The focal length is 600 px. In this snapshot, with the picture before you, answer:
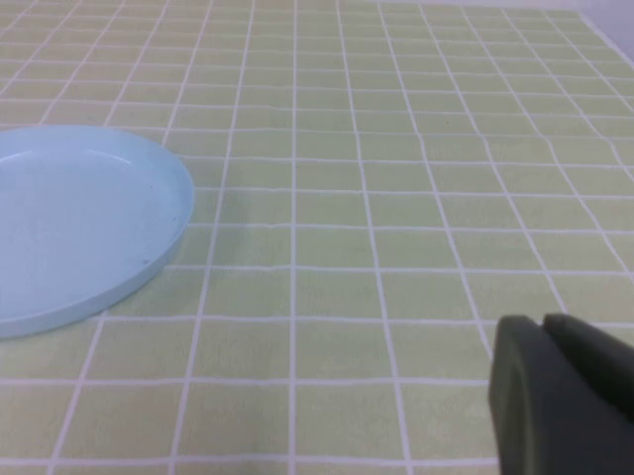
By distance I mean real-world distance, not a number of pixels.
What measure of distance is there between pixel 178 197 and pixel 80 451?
181 mm

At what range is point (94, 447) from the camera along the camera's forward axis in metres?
0.262

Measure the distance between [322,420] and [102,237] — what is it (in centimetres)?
18.1

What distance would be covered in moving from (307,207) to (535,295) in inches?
6.11

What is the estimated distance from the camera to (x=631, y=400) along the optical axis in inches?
3.38

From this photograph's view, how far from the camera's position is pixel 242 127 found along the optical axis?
1.601 ft

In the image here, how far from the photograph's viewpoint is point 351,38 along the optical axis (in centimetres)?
65.3

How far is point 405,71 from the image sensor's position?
1.948ft

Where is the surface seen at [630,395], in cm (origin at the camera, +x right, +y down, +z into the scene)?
(4.5, 2.1, 8.7)

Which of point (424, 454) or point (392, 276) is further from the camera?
point (392, 276)

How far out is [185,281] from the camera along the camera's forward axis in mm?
345

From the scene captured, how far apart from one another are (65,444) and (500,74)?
1.697 ft

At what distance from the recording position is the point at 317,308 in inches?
13.17

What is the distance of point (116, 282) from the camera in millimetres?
316

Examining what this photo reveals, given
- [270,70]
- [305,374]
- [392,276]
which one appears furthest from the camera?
[270,70]

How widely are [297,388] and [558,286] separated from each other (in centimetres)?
17.5

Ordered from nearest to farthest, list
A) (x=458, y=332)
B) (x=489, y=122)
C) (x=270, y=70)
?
1. (x=458, y=332)
2. (x=489, y=122)
3. (x=270, y=70)

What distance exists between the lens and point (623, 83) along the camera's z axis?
0.601 m

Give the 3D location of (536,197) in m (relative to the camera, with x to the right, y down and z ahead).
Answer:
(0.159, -0.038, 0.433)

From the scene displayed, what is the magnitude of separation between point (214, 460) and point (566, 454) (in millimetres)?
215

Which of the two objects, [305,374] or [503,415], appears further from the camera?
[305,374]

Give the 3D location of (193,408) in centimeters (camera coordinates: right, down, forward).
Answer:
(-5.6, 7.3, 28.0)

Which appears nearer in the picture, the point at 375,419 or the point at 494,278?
the point at 375,419
